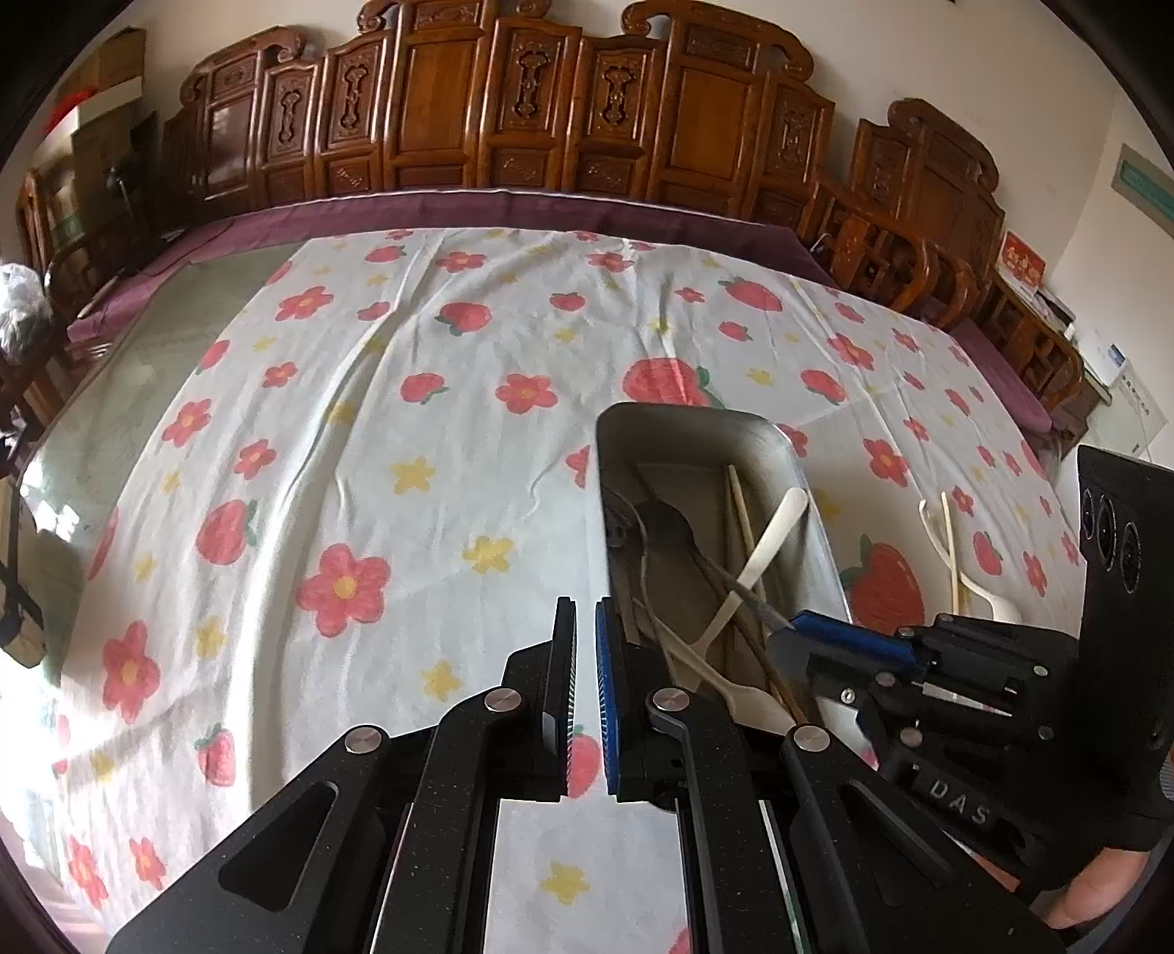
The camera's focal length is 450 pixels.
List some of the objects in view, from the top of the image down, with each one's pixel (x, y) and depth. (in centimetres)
1. purple seat cushion: [775, 248], 89.5 cm
2. purple seat cushion: [931, 310], 69.9 cm
3. metal tray: [684, 453], 28.6 cm
4. floral tablecloth: [376, 488], 26.0 cm
5. white plastic spoon: [794, 504], 23.0 cm
6. metal spoon: [668, 528], 26.7 cm
7. white plastic spoon: [752, 707], 19.3 cm

